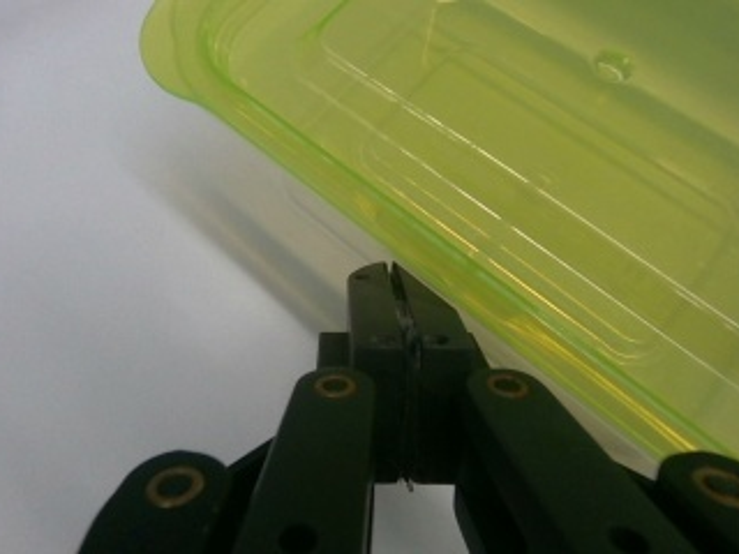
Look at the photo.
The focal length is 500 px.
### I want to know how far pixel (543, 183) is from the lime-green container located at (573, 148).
They're about 2.5 centimeters apart.

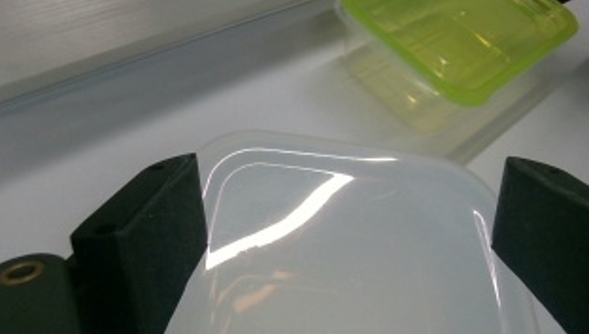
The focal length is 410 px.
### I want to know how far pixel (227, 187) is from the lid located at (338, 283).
They're about 7.6 centimeters apart.

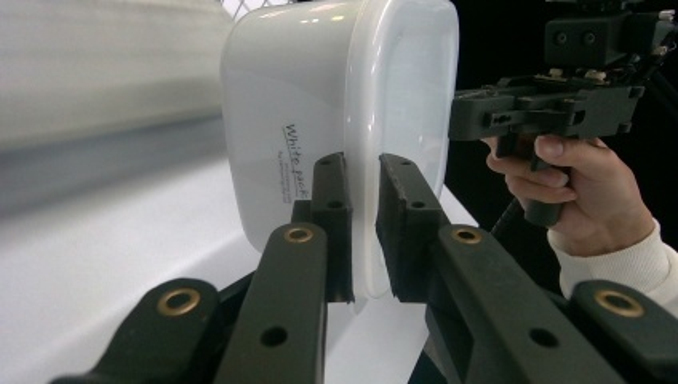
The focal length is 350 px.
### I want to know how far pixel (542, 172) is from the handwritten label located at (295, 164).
They're about 18.4 centimeters apart.

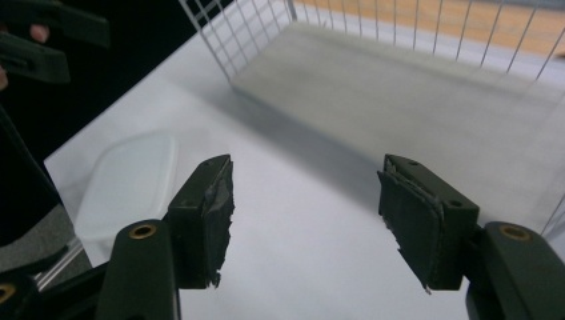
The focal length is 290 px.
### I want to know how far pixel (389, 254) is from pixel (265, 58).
They're about 32.4 centimeters apart.

